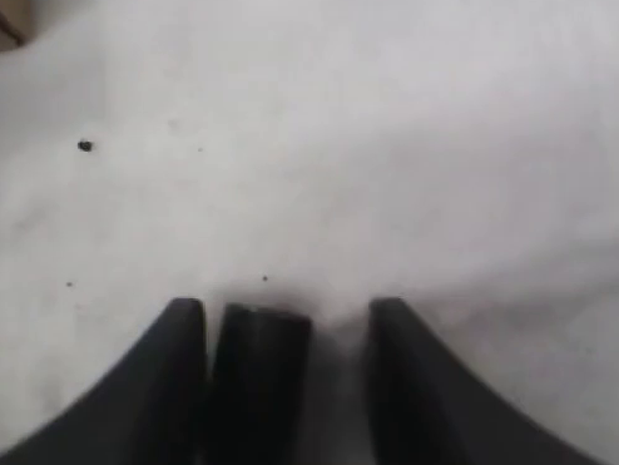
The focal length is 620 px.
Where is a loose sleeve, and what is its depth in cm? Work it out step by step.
Pixel: (254, 385)
Edge pixels: (205, 398), (298, 415)
Size in the image = sqrt((298 - 205)^2 + (415 - 398)^2) = 95 px
True size ≈ 1.8 cm
Depth = focal length * true size / size in the image = 620 * 1.8 / 95 = 11.7 cm
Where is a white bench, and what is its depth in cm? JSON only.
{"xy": [390, 89], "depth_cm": 14.0}
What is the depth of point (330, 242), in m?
0.133
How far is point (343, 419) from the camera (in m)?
0.124
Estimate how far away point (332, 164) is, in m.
0.138
